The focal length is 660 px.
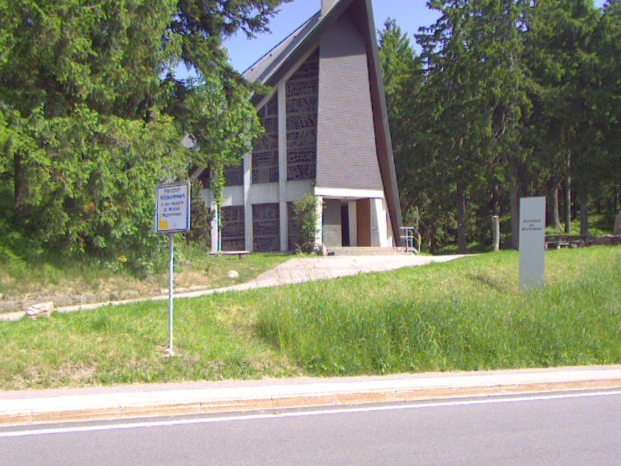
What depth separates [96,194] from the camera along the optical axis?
1711cm

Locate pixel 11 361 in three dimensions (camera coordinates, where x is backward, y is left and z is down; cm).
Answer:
(-909, 432, 177)

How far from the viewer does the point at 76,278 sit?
16.3 metres

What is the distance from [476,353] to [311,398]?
19.7ft

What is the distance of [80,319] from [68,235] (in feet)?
25.1

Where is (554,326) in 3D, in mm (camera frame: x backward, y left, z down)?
(-14919, -5227, 1983)

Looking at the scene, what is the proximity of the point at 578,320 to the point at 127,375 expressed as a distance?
10.9 m

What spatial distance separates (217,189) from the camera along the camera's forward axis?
36.3m

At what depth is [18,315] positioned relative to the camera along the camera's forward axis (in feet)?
37.5

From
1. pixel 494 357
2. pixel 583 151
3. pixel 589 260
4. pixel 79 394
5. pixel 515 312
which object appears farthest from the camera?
pixel 583 151

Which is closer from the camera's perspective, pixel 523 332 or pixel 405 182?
pixel 523 332

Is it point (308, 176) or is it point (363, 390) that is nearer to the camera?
point (363, 390)

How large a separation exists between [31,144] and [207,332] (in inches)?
260

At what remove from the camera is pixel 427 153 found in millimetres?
51038

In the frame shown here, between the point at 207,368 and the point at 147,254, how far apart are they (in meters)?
8.20

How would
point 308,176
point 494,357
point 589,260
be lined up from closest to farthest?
point 494,357 → point 589,260 → point 308,176

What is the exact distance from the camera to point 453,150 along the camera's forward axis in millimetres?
51470

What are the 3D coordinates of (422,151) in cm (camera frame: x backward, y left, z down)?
(-5107, -819, -575)

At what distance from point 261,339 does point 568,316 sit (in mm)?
8041

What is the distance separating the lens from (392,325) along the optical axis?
12.9 m

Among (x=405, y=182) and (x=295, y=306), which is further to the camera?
(x=405, y=182)

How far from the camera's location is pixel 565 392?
10104mm

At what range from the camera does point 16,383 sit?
8.76m
